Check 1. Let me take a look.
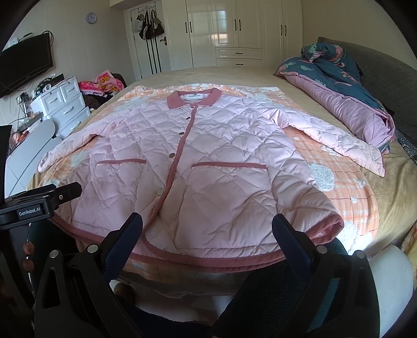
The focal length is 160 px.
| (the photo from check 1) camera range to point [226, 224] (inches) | 8.3 |
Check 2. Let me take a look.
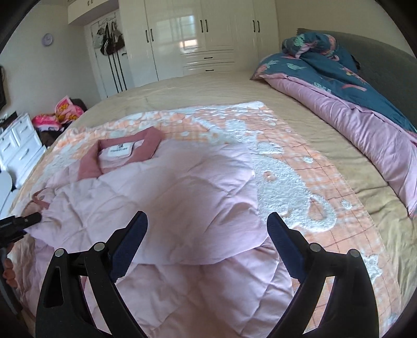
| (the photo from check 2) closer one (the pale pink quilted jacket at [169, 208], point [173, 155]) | pale pink quilted jacket at [169, 208] |
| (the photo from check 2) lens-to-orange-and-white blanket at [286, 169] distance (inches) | 11.1 |
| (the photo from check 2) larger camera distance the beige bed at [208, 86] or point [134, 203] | beige bed at [208, 86] |
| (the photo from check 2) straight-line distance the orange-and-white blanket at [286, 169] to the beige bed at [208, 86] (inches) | 31.8 |
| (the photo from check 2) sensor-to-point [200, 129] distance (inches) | 16.8 |
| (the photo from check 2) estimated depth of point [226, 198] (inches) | 7.5 |
